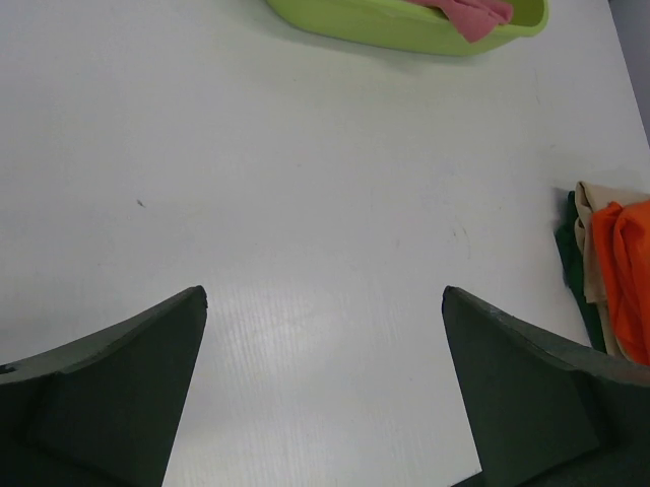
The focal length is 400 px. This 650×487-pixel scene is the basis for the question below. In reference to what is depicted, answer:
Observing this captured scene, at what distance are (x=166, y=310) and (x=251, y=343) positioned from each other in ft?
0.633

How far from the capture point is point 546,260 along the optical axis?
0.486m

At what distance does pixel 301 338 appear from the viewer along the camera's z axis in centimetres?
32.0

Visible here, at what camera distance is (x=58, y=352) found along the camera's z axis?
86 mm

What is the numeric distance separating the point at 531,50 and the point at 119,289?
1.986ft

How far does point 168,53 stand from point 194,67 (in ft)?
0.070

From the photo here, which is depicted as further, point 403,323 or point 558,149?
point 558,149

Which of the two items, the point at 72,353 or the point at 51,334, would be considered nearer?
the point at 72,353

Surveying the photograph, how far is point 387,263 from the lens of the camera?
37.3 cm

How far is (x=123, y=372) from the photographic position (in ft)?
0.294

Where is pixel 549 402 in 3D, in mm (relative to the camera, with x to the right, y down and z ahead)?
(44, 30, 78)

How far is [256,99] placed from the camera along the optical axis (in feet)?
1.117

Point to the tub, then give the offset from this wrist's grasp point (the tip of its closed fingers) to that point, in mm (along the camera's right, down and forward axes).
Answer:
(386,25), offset (55, -222, 211)

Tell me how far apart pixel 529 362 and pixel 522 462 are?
0.024 metres

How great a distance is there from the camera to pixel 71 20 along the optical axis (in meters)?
0.283

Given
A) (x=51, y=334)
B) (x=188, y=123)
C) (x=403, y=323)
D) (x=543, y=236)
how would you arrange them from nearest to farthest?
1. (x=51, y=334)
2. (x=188, y=123)
3. (x=403, y=323)
4. (x=543, y=236)

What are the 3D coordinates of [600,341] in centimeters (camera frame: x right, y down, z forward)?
(33.9, 11.4, 48.9)

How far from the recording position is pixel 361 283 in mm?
356
